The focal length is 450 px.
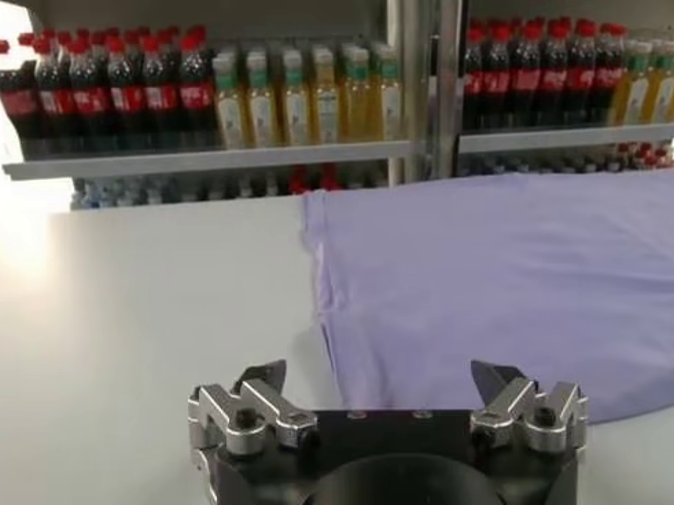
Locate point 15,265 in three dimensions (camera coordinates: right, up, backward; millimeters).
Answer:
(-294, -12, -422)

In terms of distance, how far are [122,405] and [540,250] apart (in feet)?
1.157

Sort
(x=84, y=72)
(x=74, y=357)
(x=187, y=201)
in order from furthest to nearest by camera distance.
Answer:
(x=187, y=201), (x=84, y=72), (x=74, y=357)

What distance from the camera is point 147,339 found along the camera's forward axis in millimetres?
319

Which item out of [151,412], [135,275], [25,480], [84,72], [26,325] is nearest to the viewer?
[25,480]

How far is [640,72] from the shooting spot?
3.505 ft

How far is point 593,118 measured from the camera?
44.12 inches

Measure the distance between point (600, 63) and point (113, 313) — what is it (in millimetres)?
1181

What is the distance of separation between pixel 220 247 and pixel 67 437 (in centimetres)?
21.8

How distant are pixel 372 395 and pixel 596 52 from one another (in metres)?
1.137

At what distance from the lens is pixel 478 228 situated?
0.450m

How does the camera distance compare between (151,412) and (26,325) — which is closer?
(151,412)

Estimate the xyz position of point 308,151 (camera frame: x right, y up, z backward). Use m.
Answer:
(-0.064, 0.228, -1.037)

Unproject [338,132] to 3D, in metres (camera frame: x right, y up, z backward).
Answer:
(0.005, 0.277, -1.053)

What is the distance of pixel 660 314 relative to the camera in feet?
1.030

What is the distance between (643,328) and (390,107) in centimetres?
83.4

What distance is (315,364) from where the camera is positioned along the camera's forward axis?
0.955 feet

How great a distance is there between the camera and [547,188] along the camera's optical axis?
53.7 centimetres

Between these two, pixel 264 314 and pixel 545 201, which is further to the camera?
pixel 545 201

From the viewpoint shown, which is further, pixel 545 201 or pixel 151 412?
pixel 545 201

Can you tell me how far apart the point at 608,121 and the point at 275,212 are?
102.7 centimetres

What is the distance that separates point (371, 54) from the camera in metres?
1.042

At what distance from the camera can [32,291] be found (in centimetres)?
38.0
